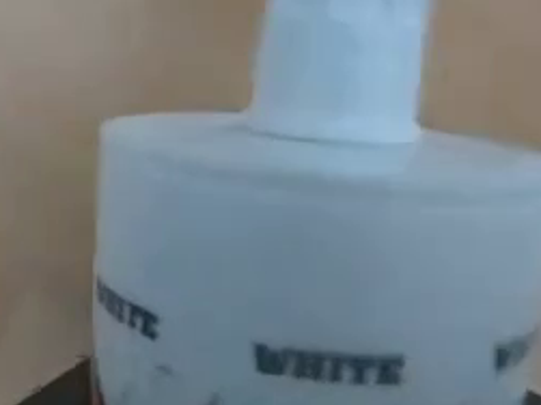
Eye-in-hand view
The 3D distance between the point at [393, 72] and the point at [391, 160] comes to 12mm.
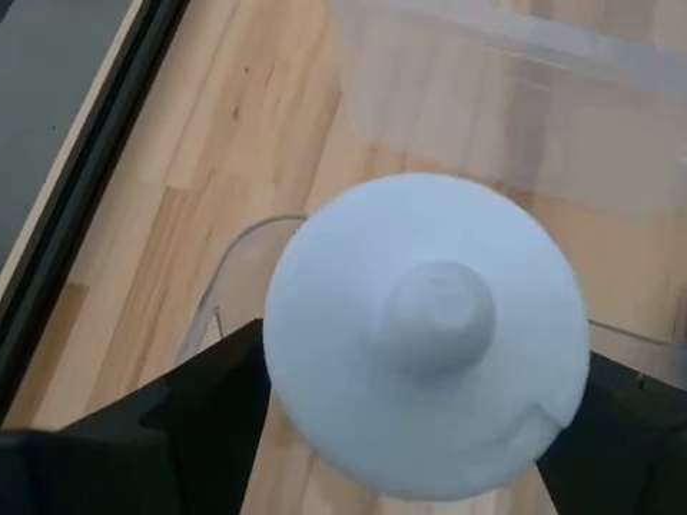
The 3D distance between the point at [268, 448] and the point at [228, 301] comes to 90mm.
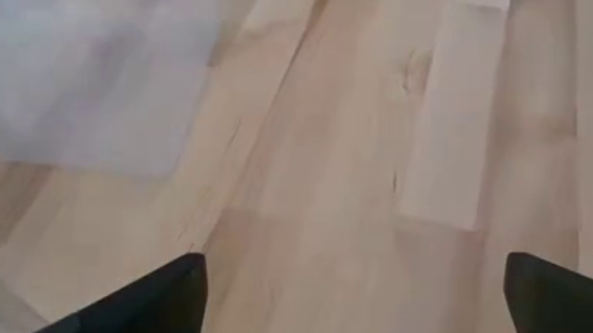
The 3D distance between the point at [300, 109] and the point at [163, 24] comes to 138mm.
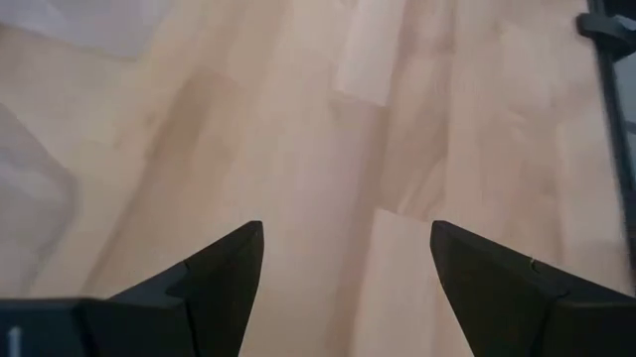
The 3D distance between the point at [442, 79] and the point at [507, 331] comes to 237mm.
